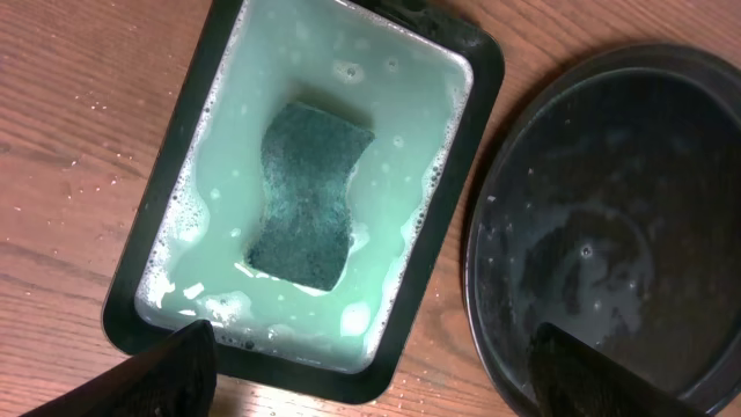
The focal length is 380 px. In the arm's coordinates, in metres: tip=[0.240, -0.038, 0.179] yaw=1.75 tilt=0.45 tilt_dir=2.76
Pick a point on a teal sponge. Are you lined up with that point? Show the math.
Teal sponge: pixel (307, 197)
Where the gripper would land: (309, 240)
Error right in the image ~ -0.002 m
Error up in the image ~ 0.029 m
Image right, in the arm's axes = (cos(yaw), sin(yaw)) = (cos(1.75), sin(1.75)) = (-0.178, 0.984)
Image up, in the arm's axes = (-sin(yaw), cos(yaw)) = (-0.984, -0.178)
Move = error right * image right + error up * image up = -0.002 * (-0.178, 0.984) + 0.029 * (-0.984, -0.178) = (-0.028, -0.007) m
Goal = tip + move = (0.240, -0.038) + (-0.028, -0.007) = (0.212, -0.045) m
Length of the move = sqrt((-0.028)**2 + (-0.007)**2) = 0.029 m
Lined up (within 0.02 m)? 0.029 >= 0.02, so no
